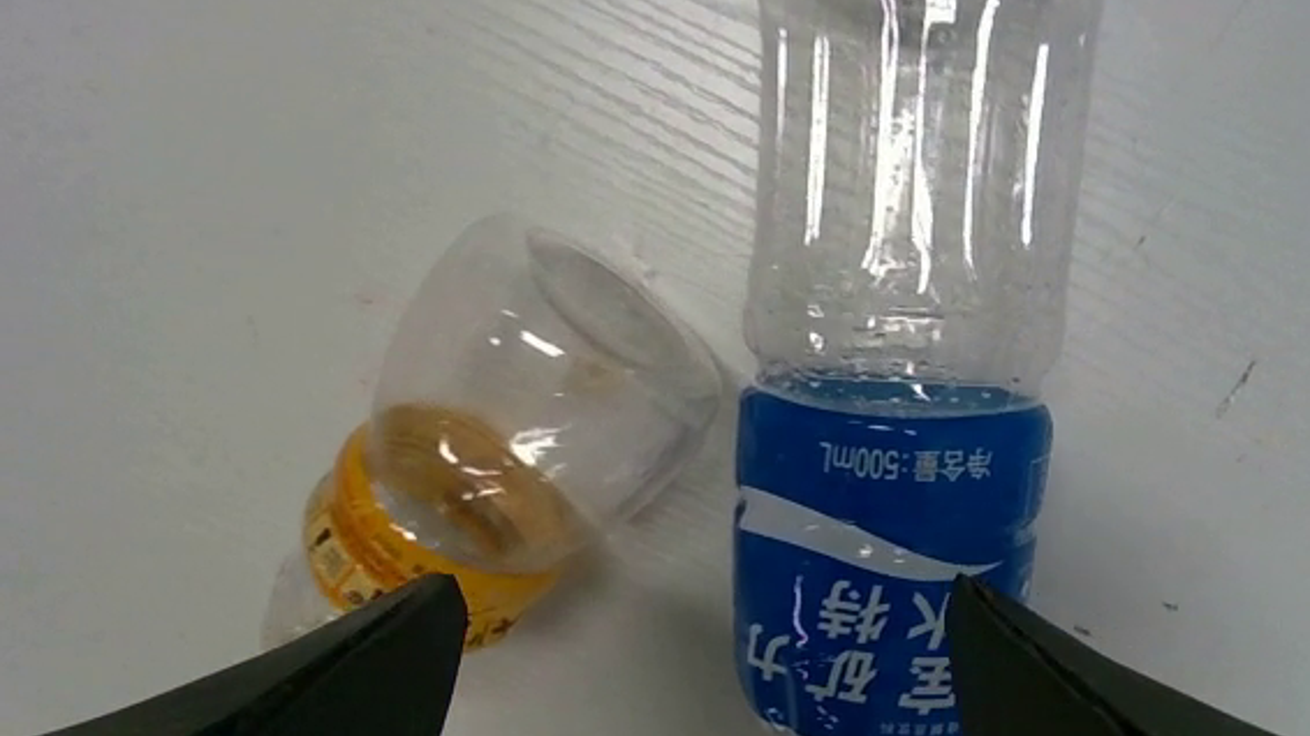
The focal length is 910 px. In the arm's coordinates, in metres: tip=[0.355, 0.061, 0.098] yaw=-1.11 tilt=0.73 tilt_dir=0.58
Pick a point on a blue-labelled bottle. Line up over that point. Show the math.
Blue-labelled bottle: at (929, 47)
Where the gripper would land: (730, 547)
Offset right in the image ≈ 0.040 m
Offset up in the image ≈ 0.108 m
Image right, in the arm's axes = (cos(yaw), sin(yaw)) = (cos(-1.11), sin(-1.11)) = (0.445, -0.896)
Image up, in the arm's axes = (-sin(yaw), cos(yaw)) = (0.896, 0.445)
Move = offset right × image right + offset up × image up = 0.040 × (0.445, -0.896) + 0.108 × (0.896, 0.445) = (0.115, 0.012) m
Target = tip + move = (0.355, 0.061) + (0.115, 0.012) = (0.470, 0.073) m
Length of the move = √(0.115² + 0.012²) = 0.116 m
Lined up before the move (within 0.02 m)? 0.116 ≥ 0.02, so no
